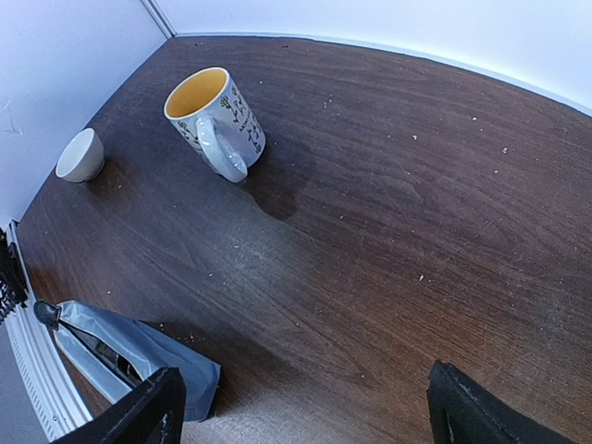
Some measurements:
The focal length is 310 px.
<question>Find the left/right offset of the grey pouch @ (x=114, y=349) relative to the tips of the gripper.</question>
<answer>17.7 cm left</answer>
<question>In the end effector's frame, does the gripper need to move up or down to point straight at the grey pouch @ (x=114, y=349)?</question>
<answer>down</answer>
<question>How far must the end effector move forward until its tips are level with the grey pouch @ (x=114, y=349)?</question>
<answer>11.0 cm</answer>
